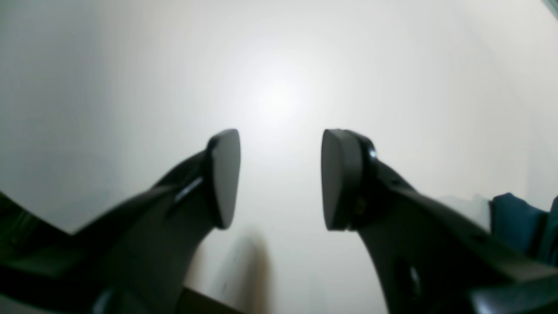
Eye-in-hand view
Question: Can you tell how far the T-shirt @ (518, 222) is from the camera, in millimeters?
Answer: The T-shirt @ (518, 222) sits about 219 mm away.

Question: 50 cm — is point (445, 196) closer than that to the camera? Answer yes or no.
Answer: Yes

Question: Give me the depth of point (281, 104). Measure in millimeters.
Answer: I'd estimate 228 mm.

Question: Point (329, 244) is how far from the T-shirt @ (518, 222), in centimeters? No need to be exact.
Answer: I get 19 cm.

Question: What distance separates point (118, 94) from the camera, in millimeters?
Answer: It's about 198 mm away.

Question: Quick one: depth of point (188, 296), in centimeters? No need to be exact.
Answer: Point (188, 296) sits about 16 cm away.

